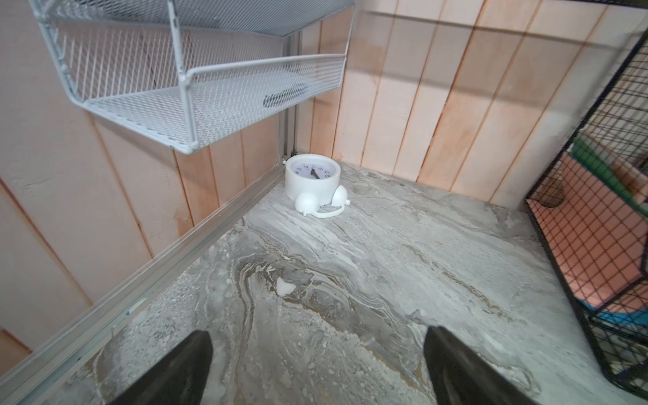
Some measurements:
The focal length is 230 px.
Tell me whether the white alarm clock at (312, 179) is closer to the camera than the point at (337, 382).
no
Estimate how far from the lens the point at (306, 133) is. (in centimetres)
About 50.0 cm from the camera.
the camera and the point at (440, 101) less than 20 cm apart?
no
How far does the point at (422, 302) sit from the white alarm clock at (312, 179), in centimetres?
Just about 19.6 cm.
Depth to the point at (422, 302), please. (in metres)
Approximately 0.234 m.
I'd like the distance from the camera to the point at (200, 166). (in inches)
About 12.7 in.
